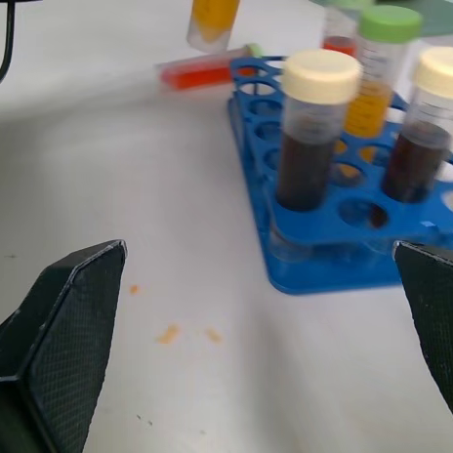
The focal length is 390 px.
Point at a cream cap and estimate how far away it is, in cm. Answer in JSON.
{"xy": [318, 77], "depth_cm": 15.7}
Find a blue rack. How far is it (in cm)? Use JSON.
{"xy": [318, 261], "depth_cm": 22.8}
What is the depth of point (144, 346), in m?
0.20
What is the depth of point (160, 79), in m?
0.41
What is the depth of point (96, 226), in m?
0.26
